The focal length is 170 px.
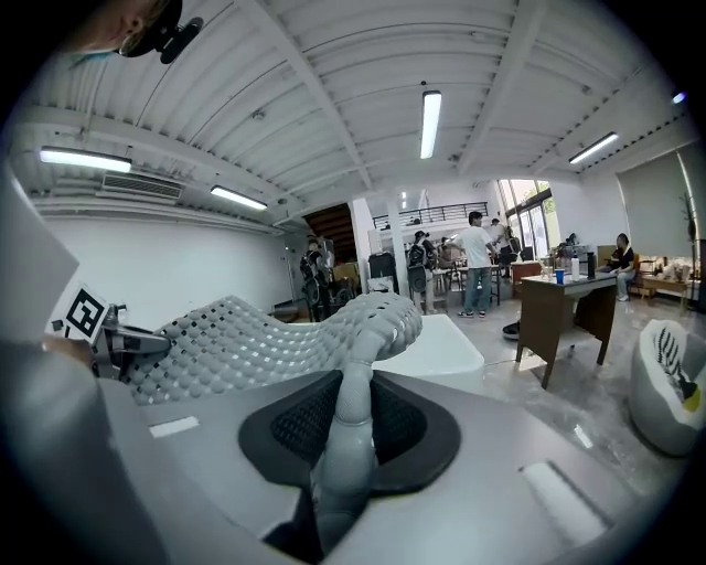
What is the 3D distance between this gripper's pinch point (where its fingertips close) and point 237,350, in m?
0.288

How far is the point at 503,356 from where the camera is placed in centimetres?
115.2

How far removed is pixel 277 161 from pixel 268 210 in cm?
164.7

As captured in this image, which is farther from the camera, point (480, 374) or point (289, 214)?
point (289, 214)

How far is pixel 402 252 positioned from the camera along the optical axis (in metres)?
3.158

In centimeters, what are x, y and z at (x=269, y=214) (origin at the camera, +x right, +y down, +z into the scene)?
(-208.2, -171.6, 370.5)

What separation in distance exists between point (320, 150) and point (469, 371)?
9.503ft

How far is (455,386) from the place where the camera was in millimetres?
496

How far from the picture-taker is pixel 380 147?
2.125 m

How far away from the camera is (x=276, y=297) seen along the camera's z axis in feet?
14.952

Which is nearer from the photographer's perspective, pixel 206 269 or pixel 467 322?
pixel 467 322

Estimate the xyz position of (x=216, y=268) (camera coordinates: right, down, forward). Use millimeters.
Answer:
(-2876, -321, 2923)

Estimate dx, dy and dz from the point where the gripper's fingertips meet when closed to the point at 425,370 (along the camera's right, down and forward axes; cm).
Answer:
(26.5, 25.9, 43.3)

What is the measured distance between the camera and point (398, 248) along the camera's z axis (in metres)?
3.174

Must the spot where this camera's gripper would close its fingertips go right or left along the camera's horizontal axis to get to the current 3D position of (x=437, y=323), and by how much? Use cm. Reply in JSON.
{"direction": "right", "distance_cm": 54.8}

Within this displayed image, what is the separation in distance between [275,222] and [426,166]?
3741mm

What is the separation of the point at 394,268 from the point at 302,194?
253.7 cm

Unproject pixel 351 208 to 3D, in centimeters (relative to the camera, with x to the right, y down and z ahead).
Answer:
(-6.0, -173.7, 362.1)

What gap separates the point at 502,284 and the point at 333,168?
13.302 feet

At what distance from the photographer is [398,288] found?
129.17 inches

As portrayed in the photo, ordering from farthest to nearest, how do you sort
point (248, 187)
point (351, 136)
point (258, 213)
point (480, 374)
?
point (258, 213), point (248, 187), point (351, 136), point (480, 374)

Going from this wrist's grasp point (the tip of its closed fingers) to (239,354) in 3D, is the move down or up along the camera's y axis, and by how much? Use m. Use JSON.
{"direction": "down", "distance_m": 0.083}

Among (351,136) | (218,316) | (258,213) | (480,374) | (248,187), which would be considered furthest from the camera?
(258,213)

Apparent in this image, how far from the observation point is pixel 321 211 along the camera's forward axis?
4048 mm

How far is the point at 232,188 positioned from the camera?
2322mm

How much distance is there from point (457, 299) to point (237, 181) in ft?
15.039

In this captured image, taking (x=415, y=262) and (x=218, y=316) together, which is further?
(x=415, y=262)
